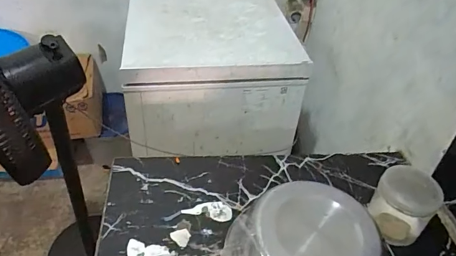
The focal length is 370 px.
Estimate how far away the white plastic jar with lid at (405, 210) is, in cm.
61.8
